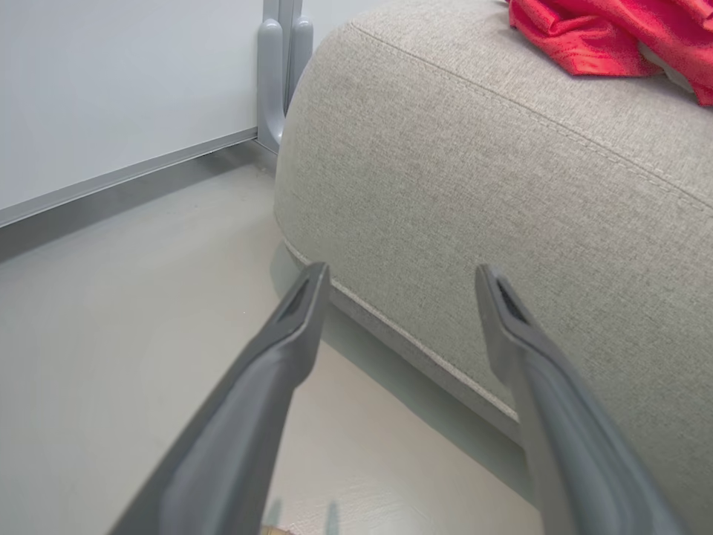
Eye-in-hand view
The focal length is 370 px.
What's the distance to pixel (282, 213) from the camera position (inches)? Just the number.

14.4

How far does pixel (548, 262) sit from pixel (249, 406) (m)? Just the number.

0.207

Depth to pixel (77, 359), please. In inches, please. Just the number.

14.8

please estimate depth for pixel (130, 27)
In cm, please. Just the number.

37.6

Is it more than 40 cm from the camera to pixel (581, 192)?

No

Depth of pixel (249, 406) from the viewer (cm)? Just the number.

6.8

